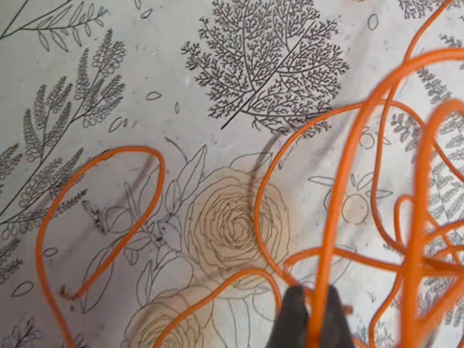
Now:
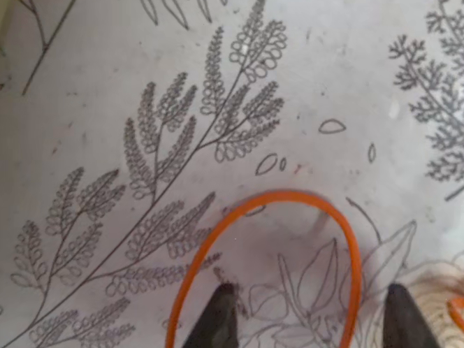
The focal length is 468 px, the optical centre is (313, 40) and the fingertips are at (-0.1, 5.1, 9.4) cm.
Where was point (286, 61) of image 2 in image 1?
[125, 62]
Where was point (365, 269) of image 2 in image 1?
[179, 182]
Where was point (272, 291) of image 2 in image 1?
[121, 210]
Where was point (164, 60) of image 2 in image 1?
[52, 71]
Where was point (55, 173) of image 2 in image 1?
out of view
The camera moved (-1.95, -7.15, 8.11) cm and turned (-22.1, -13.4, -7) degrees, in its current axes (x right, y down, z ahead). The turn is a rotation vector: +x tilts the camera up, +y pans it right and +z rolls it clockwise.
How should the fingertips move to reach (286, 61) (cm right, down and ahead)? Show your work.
Match in image 1: (125, 62)
Lens distortion: small
Without the rotation = (125, 62) rotated by (22.1, 13.4, 7) degrees = (246, -138)
Shift in y = -138 − 61 = -199 px
Pixels from centre = -138 − 40 = -178 px
Depth = (focal length × move down − pixels from centre × move ahead) ÷ shift = (468 × (-7.15) − (-178) × 8.11) ÷ (-199) = (-3346.2 − (-1443.58)) ÷ (-199) = -1902.62 ÷ (-199) = 9.6 cm
Right of the camera = (x − centre x) × depth ÷ focal length = (286 − 313) × 9.6 ÷ 468 = -0.6 cm
Down from the camera = (y − centre y) × depth ÷ focal length = (61 − 40) × 9.6 ÷ 468 = 0.4 cm
Offset = (right, down, depth) − fingertips = (-0.6, 0.4, 9.6) − (-0.1, 5.1, 9.4) = (-0.5, -4.7, 0.2) cm
Between the fingers? no
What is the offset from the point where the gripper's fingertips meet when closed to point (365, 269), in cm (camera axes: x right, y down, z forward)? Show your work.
Match in image 1: (179, 182)
Lens distortion: small
Without the rotation = (179, 182) rotated by (22.1, 13.4, 7) degrees = (291, -14)
Shift in y = -14 − 269 = -283 px
Pixels from centre = -14 − 40 = -54 px
Depth = (focal length × move down − pixels from centre × move ahead) ÷ shift = (468 × (-7.15) − (-54) × 8.11) ÷ (-283) = (-3346.2 − (-437.94)) ÷ (-283) = -2908.26 ÷ (-283) = 10.3 cm
Right of the camera ≈ 1.2 cm
Down from the camera ≈ 4.7 cm
Offset = (right, down, depth) − fingertips = (1.2, 4.7, 10.3) − (-0.1, 5.1, 9.4) = (1.3, -0.4, 0.9) cm
Between the fingers? maybe
